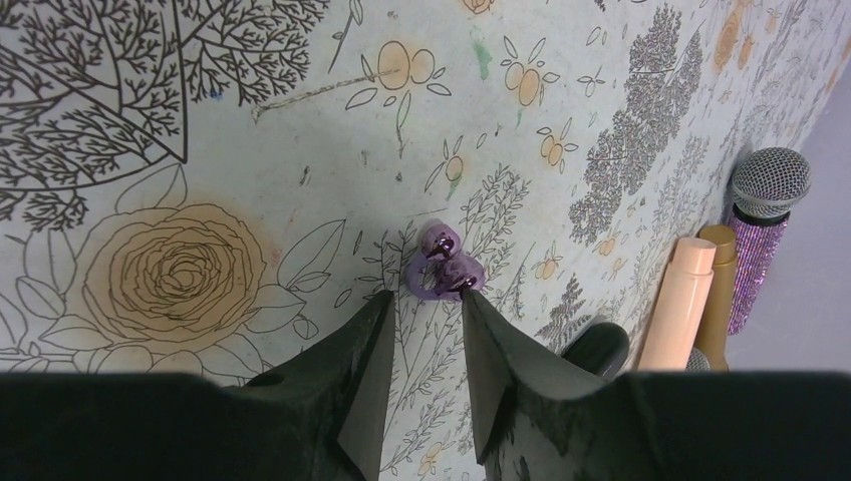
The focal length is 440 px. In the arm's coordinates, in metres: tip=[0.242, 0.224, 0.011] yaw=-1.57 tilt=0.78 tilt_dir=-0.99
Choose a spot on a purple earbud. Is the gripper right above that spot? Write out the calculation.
Purple earbud: at (459, 273)
Spot straight below the gripper: (414, 289)
Offset right in the image ≈ 0.013 m
Offset up in the image ≈ 0.006 m
Image right, in the arm's axes = (cos(yaw), sin(yaw)) = (cos(-1.57), sin(-1.57)) = (0.001, -1.000)
Image up, in the arm's axes = (-sin(yaw), cos(yaw)) = (1.000, 0.001)
Move = offset right × image right + offset up × image up = 0.013 × (0.001, -1.000) + 0.006 × (1.000, 0.001) = (0.006, -0.013) m
Target = tip + move = (0.242, 0.224) + (0.006, -0.013) = (0.248, 0.211) m
Length of the move = √(0.006² + (-0.013)²) = 0.014 m
Lined up (within 0.02 m)? 0.014 < 0.02, so yes
